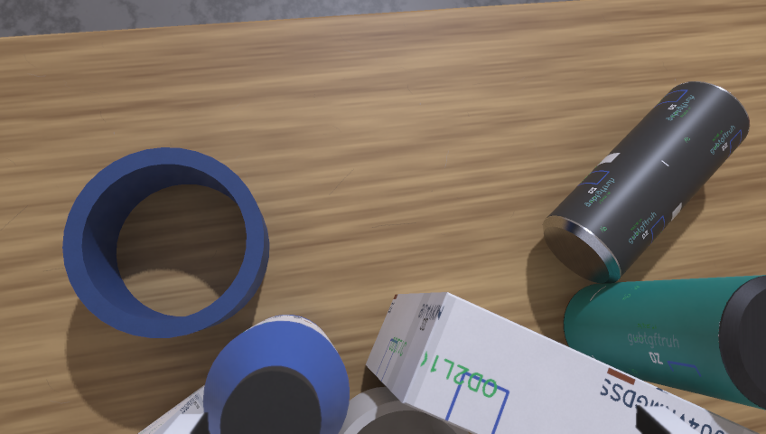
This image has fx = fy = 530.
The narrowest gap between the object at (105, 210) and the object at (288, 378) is 1.2 cm.
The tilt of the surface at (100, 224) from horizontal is 90 deg.
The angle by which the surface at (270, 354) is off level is 63 deg.
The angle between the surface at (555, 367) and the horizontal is 0 deg.
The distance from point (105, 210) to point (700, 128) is 33.0 cm.
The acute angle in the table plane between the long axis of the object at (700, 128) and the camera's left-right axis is 44 deg.
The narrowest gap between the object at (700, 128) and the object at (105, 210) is 16.2 cm.
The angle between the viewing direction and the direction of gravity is 12 deg.
